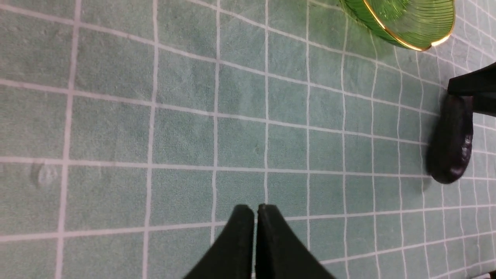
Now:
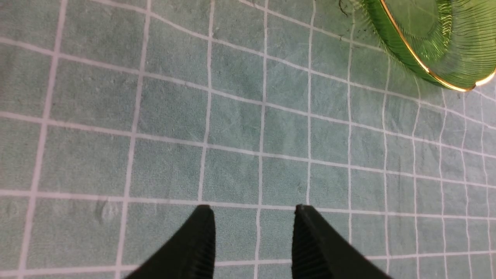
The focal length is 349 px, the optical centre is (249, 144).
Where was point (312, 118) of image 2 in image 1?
[270, 78]
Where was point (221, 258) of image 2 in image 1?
[175, 221]
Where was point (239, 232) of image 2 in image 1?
[194, 195]
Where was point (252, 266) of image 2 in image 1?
[209, 227]
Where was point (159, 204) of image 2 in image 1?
[104, 167]
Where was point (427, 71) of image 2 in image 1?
[386, 31]
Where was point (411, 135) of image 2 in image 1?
[370, 96]
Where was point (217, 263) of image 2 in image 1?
[171, 226]
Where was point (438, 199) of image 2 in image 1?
[394, 159]
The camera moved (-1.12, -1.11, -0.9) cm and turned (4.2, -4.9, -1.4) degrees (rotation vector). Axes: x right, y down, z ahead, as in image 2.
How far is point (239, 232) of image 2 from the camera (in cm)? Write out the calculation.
In image 1: (194, 195)
Lens distortion: small
Without the rotation = (194, 195) rotated by (-4.2, 4.9, 1.4) degrees = (222, 220)
Shift in x = 222 - 239 = -17 px
Pixels from centre = 222 - 249 = -27 px
Depth = (focal length * move right - pixels from centre * move ahead) / shift = (349 * (-1.12) - (-27) * (-0.9)) / (-17) = (-390.88 - 24.3) / (-17) = -415.18 / (-17) = 24.4 cm
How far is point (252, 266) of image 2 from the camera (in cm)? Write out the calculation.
In image 1: (209, 227)
Lens distortion: small
Without the rotation = (209, 227) rotated by (-4.2, 4.9, 1.4) degrees = (236, 253)
Shift in x = 236 - 252 = -16 px
Pixels from centre = 236 - 249 = -13 px
Depth = (focal length * move right - pixels from centre * move ahead) / shift = (349 * (-1.12) - (-13) * (-0.9)) / (-16) = (-390.88 - 11.7) / (-16) = -402.58 / (-16) = 25.2 cm
